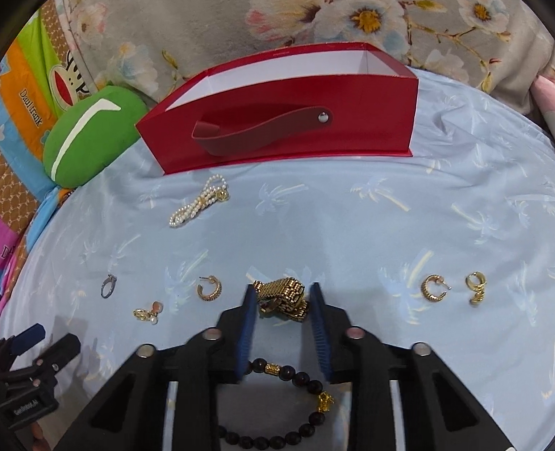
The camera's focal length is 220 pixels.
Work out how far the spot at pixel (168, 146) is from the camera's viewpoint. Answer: 25.1 cm
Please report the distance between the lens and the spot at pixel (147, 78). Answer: 44.5 cm
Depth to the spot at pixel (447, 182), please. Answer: 17.0 cm
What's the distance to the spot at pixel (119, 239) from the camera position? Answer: 21.3 cm
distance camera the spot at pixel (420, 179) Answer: 17.9 cm
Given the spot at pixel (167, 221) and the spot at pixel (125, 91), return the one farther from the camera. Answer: The spot at pixel (125, 91)
